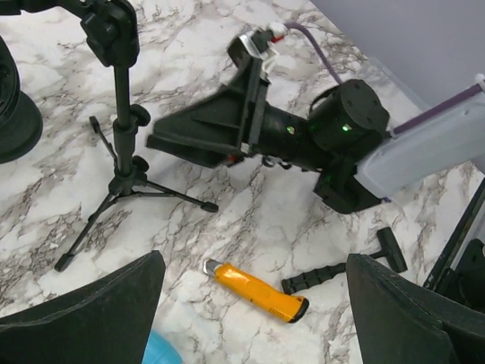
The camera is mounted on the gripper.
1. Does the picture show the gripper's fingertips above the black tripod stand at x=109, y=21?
no
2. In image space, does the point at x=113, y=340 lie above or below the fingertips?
below
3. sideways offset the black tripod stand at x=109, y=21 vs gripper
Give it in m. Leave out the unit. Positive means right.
-0.09
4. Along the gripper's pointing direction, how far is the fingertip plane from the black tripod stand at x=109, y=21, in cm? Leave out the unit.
15
